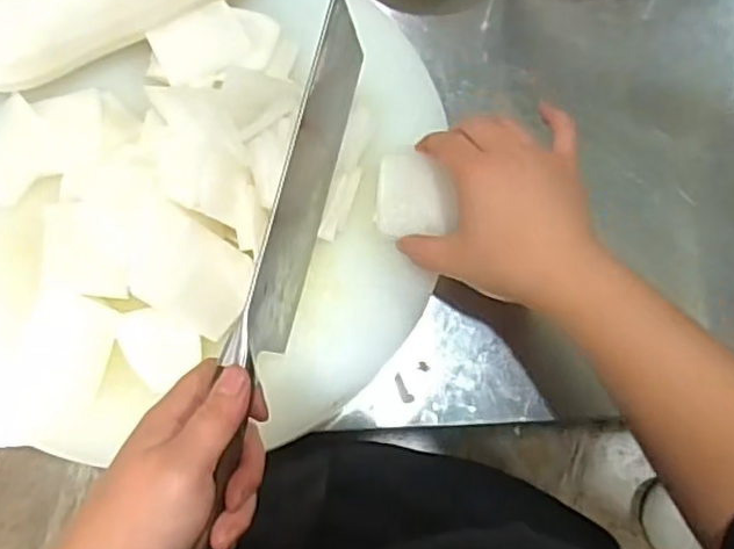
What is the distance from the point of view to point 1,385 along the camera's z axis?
0.45 m

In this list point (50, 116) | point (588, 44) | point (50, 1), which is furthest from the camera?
point (588, 44)

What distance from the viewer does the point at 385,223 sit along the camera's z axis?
47.5 centimetres

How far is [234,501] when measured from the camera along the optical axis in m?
0.35

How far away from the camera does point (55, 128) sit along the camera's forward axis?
47.8 centimetres

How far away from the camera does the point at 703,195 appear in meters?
0.52

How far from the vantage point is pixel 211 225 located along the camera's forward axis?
1.425 feet

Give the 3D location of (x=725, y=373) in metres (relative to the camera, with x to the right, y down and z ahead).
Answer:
(0.162, 0.045, 0.339)

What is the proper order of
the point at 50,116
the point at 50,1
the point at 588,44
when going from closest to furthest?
the point at 50,1
the point at 50,116
the point at 588,44

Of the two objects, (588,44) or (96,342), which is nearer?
(96,342)

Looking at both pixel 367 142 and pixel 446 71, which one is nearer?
pixel 367 142

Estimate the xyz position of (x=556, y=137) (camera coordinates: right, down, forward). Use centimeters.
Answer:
(11.3, -8.2, 43.7)

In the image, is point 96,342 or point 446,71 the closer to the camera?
point 96,342

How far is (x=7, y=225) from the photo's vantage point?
0.46m

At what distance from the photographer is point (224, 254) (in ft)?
1.44

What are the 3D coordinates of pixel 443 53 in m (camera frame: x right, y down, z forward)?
(0.057, -0.167, 0.551)

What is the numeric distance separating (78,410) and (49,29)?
23.4cm

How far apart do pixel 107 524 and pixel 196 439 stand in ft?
0.16

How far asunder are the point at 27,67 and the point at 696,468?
43.1cm

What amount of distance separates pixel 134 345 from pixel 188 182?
0.344 ft

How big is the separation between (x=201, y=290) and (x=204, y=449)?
0.14 metres

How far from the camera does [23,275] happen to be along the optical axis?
0.45 meters

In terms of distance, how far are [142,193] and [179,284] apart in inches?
2.36
